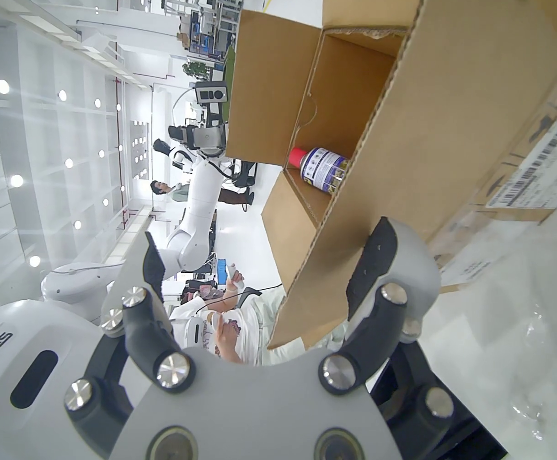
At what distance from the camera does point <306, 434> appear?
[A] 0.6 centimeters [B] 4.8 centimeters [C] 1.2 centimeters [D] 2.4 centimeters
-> B
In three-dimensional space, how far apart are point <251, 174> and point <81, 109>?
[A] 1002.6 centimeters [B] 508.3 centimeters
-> B
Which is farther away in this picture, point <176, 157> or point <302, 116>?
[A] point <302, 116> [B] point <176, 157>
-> B
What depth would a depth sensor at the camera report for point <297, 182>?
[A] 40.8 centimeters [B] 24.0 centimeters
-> A
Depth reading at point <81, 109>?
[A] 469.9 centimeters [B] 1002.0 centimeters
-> A
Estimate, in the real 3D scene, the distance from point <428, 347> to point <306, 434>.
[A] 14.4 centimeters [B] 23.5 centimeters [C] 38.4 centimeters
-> C
